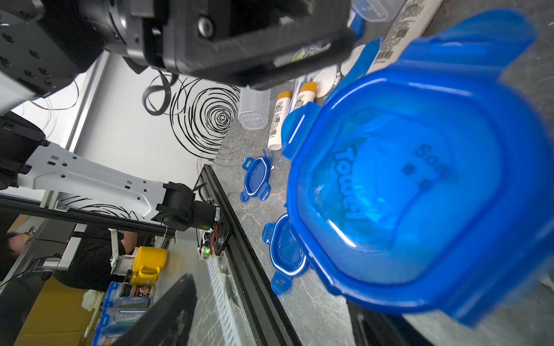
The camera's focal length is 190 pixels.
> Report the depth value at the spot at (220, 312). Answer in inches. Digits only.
14.4
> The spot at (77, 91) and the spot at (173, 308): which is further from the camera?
spot at (77, 91)
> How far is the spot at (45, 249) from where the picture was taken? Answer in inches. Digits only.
25.1
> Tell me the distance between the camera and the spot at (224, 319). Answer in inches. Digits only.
13.7
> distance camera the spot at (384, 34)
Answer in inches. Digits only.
11.0
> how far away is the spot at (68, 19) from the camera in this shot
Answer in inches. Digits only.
5.5
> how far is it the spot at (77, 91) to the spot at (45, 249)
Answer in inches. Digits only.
19.8
